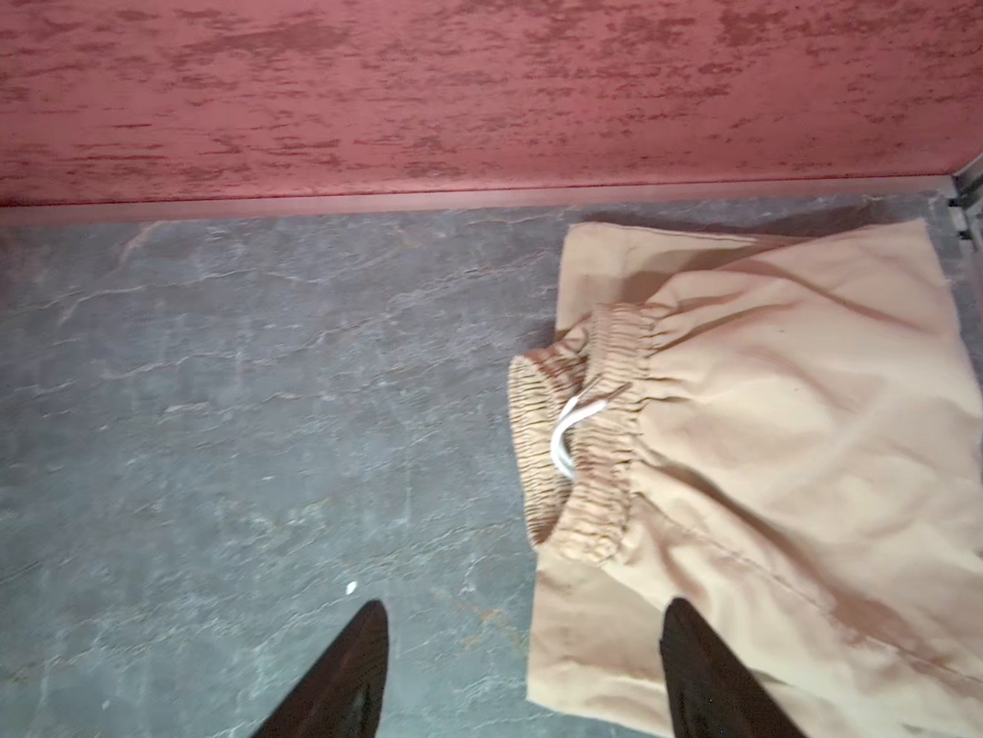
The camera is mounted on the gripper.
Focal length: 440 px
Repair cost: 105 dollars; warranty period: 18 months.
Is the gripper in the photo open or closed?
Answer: The gripper is open.
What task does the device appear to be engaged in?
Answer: It appears to be handling or folding a garment on a flat surface.
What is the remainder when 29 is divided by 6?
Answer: Five
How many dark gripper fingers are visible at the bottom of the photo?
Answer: Two gripper fingers are visible.
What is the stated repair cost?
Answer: 105 dollars
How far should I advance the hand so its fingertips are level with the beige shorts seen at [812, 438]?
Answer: 155mm.
